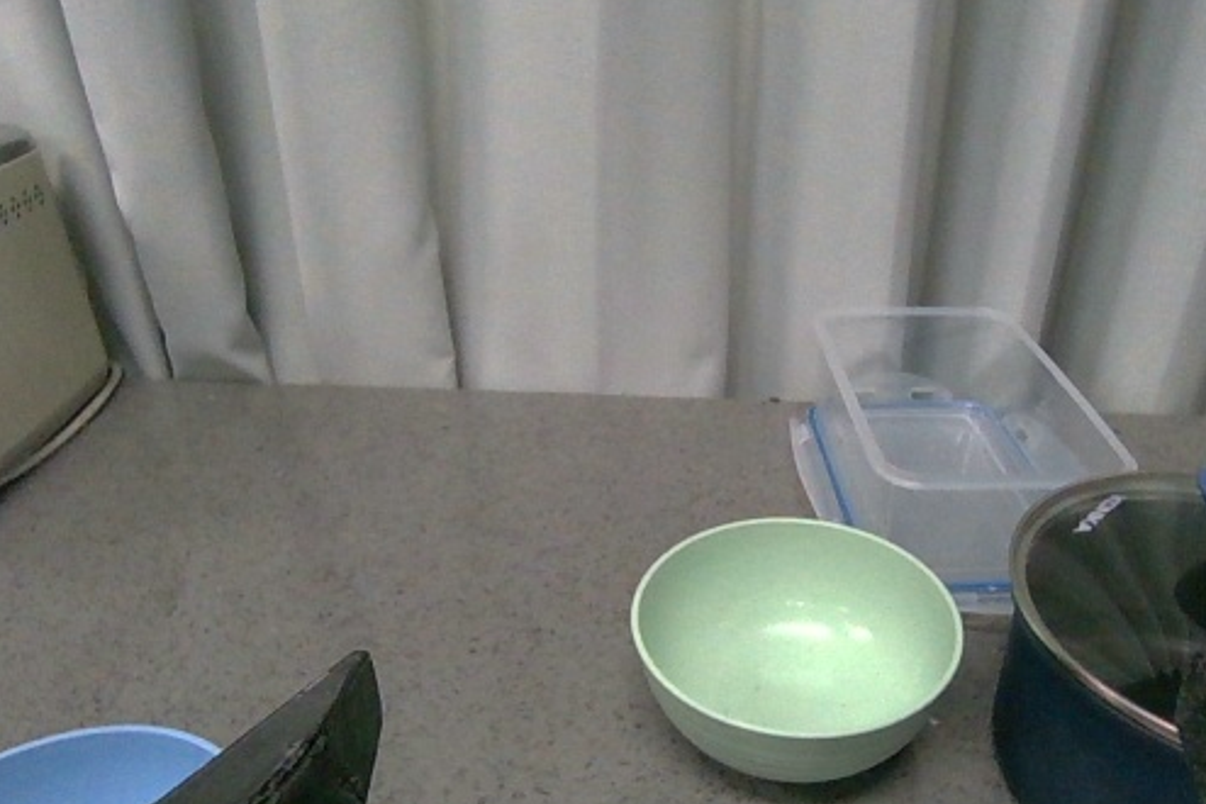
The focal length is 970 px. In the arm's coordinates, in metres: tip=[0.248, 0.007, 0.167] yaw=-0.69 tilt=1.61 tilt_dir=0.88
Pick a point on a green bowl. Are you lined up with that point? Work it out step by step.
Green bowl: at (800, 646)
Spot straight below the gripper: below the image
Error right in the image ≈ 0.044 m
Error up in the image ≈ 0.278 m
Image right, in the arm's axes = (cos(yaw), sin(yaw)) = (cos(-0.69), sin(-0.69)) = (0.771, -0.637)
Image up, in the arm's axes = (-sin(yaw), cos(yaw)) = (0.637, 0.771)
Move = error right * image right + error up * image up = 0.044 * (0.771, -0.637) + 0.278 * (0.637, 0.771) = (0.211, 0.186) m
Target = tip + move = (0.248, 0.007) + (0.211, 0.186) = (0.459, 0.193) m
Length of the move = sqrt(0.211^2 + 0.186^2) = 0.281 m
Lined up (within 0.02 m)? 0.281 >= 0.02, so no
